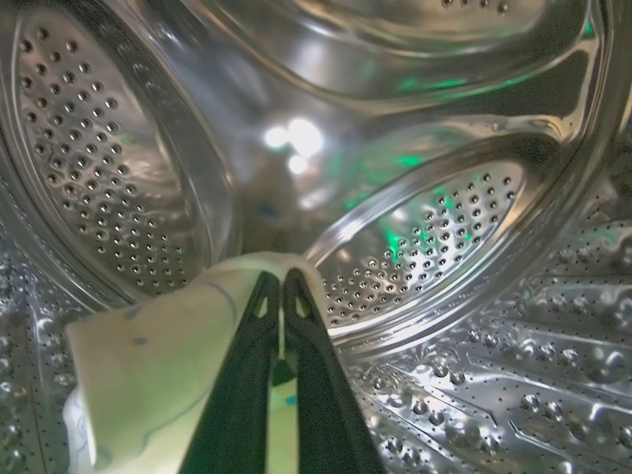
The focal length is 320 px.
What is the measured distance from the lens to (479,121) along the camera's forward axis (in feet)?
0.810

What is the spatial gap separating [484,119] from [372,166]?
0.288 ft

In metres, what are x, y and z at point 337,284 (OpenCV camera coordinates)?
(0.019, 0.045, 0.307)

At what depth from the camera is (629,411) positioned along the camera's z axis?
0.212 meters

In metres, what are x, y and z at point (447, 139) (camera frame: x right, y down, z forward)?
(0.100, -0.074, 0.252)

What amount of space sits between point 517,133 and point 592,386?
0.187 metres

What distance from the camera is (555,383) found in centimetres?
25.3

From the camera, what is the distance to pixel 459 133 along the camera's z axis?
251mm

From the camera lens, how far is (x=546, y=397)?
253 millimetres

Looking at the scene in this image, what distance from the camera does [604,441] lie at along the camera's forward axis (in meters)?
0.215

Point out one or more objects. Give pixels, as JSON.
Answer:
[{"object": "steel drum", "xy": [94, 164]}]

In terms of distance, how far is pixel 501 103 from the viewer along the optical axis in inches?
9.44

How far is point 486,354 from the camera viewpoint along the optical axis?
0.294 meters
